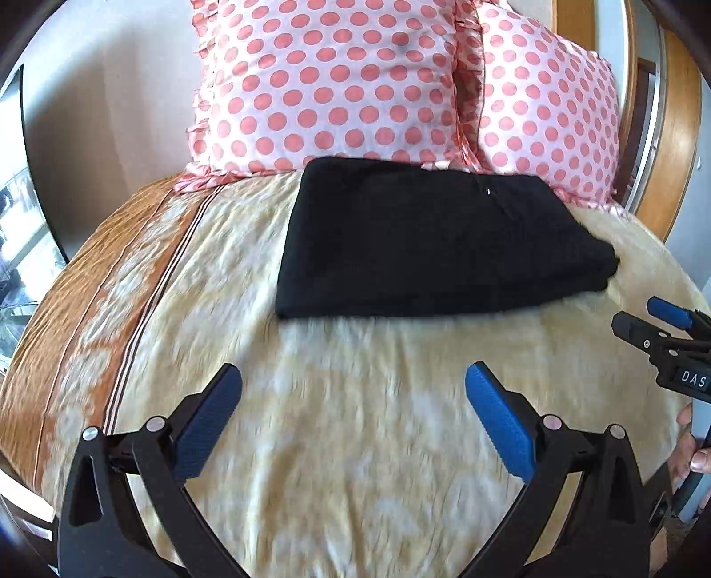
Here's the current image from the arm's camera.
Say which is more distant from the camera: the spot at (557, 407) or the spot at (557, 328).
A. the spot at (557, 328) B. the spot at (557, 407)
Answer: A
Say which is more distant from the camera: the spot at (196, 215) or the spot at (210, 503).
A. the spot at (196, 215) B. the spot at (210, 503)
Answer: A
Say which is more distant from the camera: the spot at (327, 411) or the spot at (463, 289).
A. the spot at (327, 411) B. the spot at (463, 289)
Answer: B
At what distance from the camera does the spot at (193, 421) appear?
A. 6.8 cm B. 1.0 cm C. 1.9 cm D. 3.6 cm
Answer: A
